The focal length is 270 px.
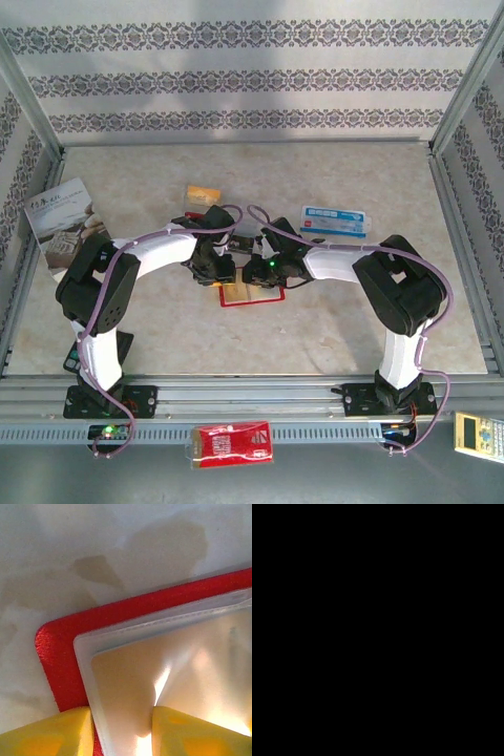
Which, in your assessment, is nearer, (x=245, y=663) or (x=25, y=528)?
(x=25, y=528)

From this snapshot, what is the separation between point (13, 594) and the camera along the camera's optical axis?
7.0 cm

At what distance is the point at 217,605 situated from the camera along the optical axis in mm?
86

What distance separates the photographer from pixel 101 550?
72mm

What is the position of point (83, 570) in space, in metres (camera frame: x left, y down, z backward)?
(0.012, -0.016, -0.072)

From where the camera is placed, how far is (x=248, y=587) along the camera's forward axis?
8.8 centimetres

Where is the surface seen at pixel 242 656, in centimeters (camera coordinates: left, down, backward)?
(-4.0, 0.9, -9.5)

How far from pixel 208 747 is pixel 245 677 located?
3.6 centimetres

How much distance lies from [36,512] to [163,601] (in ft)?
0.140

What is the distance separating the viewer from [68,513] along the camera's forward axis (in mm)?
65

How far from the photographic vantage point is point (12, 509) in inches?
2.41

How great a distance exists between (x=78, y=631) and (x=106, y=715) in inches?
1.23

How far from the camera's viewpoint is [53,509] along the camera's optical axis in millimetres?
64

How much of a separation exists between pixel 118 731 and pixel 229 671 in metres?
0.044

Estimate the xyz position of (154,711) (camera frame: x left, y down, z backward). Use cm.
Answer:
(-0.9, 2.6, -8.7)

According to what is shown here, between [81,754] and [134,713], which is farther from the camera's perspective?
[134,713]

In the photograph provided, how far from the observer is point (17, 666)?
79 mm

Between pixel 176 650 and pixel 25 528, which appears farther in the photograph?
pixel 176 650

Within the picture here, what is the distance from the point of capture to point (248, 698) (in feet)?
0.330

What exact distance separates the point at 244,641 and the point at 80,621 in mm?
56
